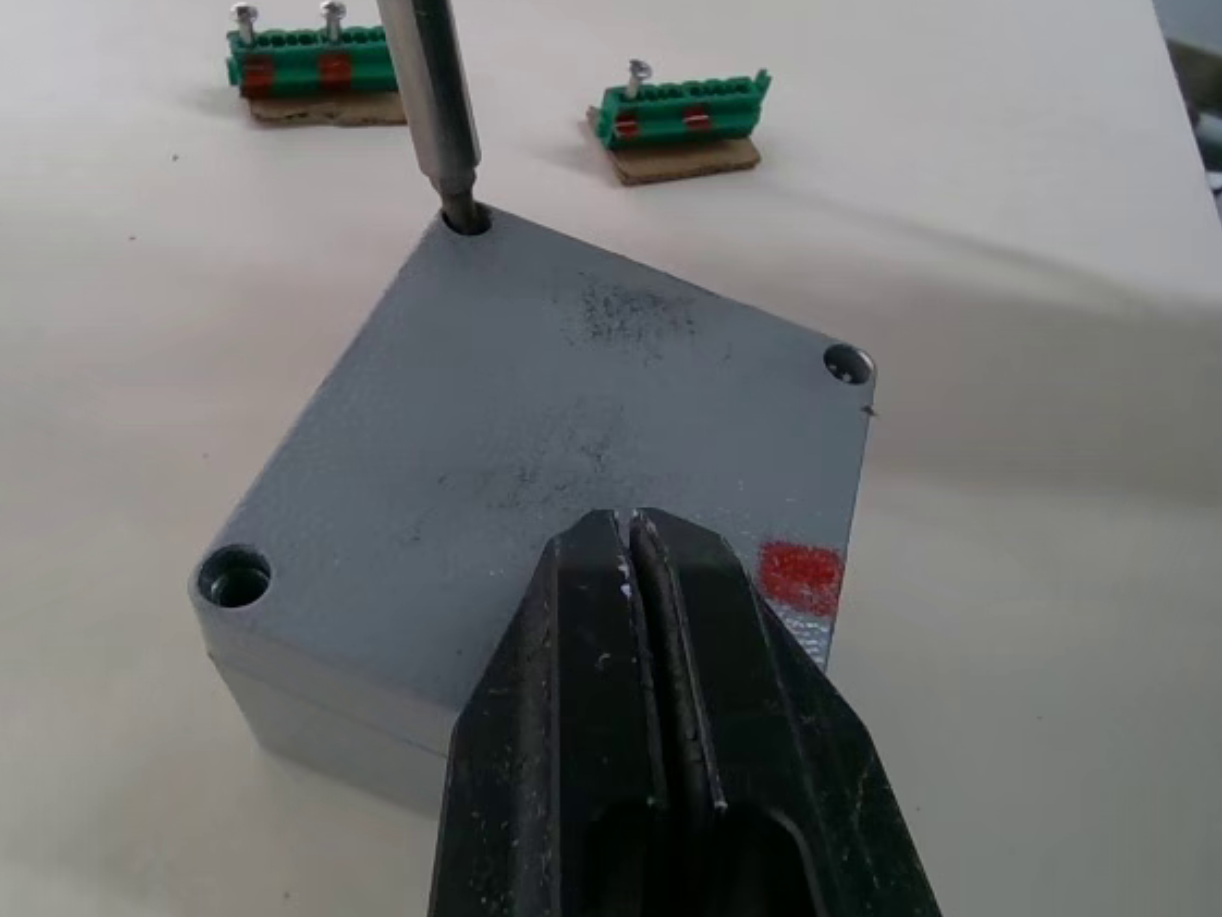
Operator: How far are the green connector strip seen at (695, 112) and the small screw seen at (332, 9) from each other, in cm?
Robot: 9.1 centimetres
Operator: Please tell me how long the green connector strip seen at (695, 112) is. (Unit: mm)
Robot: 43 millimetres
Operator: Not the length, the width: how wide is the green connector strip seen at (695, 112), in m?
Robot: 0.013 metres
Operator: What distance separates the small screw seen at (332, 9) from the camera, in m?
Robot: 0.198 metres
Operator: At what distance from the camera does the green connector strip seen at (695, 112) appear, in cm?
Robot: 21.4 centimetres
